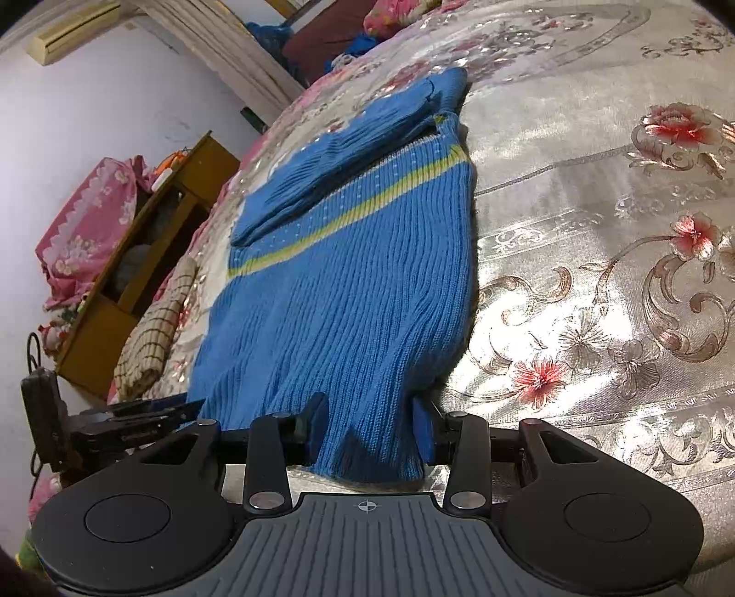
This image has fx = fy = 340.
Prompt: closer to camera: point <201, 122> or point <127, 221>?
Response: point <127, 221>

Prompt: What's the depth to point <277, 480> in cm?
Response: 6.2 centimetres

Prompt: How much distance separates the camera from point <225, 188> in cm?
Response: 104.2 centimetres

